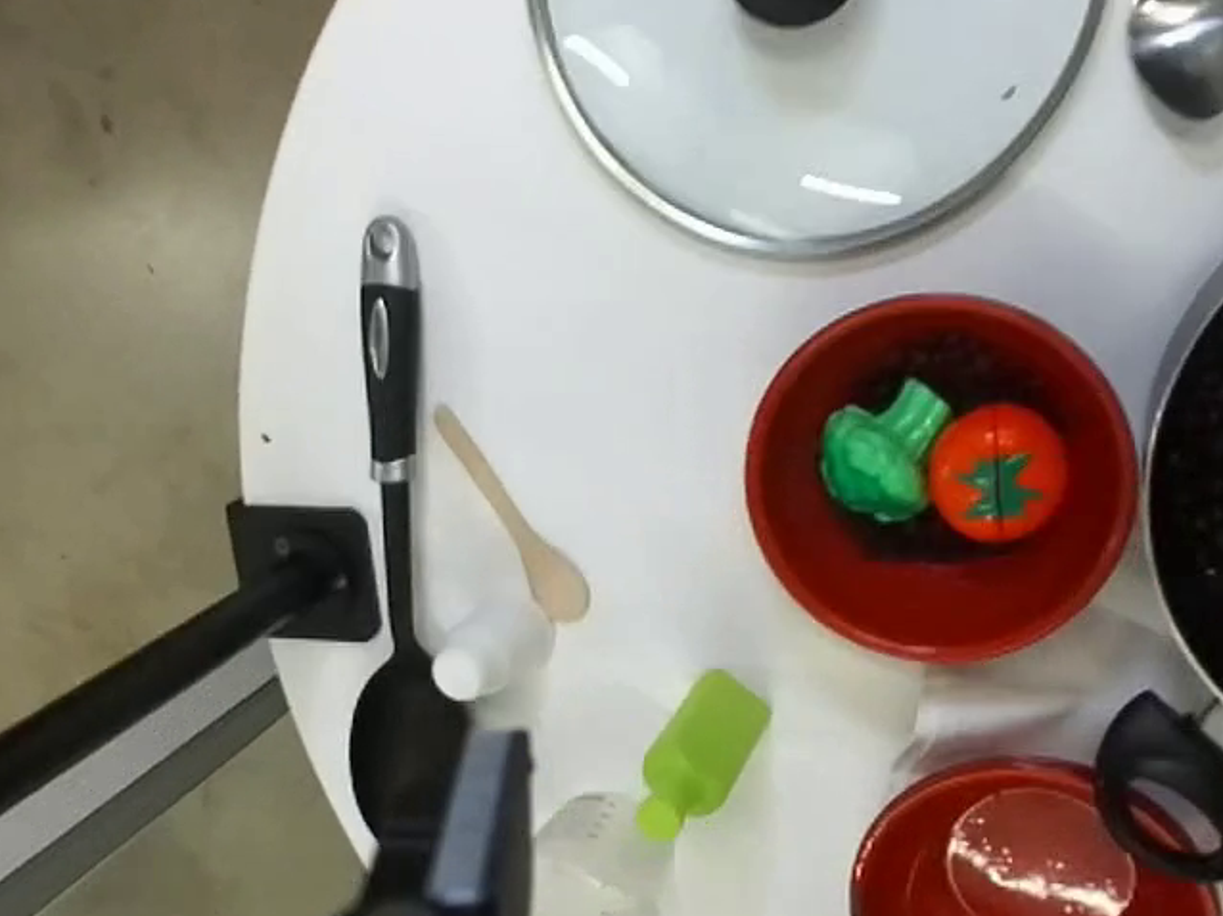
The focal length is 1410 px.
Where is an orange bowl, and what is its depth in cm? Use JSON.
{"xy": [951, 619], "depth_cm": 63.3}
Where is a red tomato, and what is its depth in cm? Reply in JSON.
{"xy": [997, 470], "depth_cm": 58.6}
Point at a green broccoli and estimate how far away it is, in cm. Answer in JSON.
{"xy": [878, 458], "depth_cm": 61.1}
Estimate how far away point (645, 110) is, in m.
0.635
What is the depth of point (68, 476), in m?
1.787
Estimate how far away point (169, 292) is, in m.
1.637
